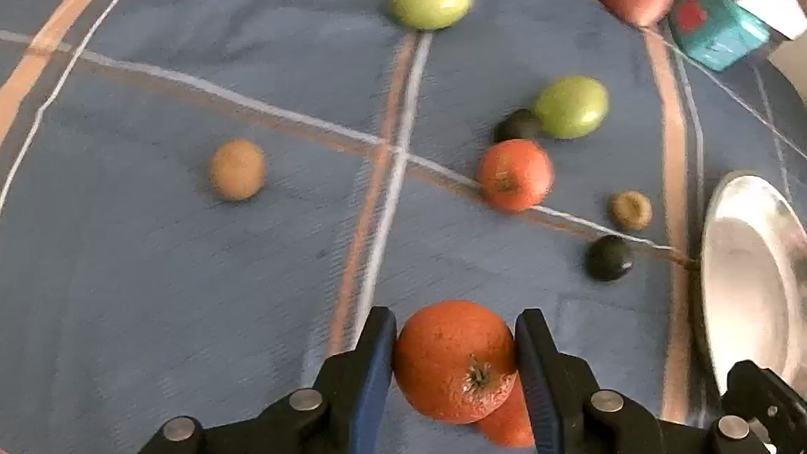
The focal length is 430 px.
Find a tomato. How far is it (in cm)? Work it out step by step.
Pixel: (515, 175)
Edges: (480, 186), (551, 164)
Size in pixels = sqrt((551 - 480)^2 + (186 - 164)^2) = 74 px
Physical size: about 3.9 cm
Depth = focal length * physical size / size in pixels = 430 * 3.9 / 74 = 22.7 cm
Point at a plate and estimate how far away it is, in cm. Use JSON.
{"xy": [759, 294], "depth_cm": 30.5}
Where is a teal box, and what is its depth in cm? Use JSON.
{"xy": [717, 31], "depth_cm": 34.9}
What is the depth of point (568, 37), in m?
0.304
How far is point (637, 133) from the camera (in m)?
0.295
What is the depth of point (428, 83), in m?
0.242
